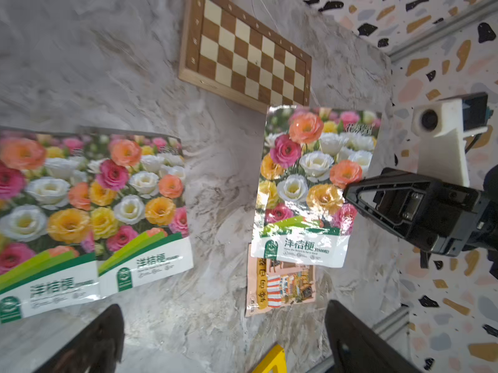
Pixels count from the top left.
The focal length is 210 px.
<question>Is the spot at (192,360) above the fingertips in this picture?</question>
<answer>no</answer>
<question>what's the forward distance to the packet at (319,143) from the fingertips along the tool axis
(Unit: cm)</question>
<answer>16 centimetres</answer>
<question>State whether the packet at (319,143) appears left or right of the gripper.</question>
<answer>right</answer>
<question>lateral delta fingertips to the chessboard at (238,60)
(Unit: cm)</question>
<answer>right 2 centimetres</answer>
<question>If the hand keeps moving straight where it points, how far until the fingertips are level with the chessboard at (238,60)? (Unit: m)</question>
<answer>0.30 metres</answer>
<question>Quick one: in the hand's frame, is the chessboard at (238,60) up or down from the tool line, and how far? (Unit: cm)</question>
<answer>up 11 centimetres</answer>
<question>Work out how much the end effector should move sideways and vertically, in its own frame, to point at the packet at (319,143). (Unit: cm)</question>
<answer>right 10 centimetres, up 3 centimetres</answer>
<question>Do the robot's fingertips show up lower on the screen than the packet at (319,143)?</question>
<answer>yes</answer>
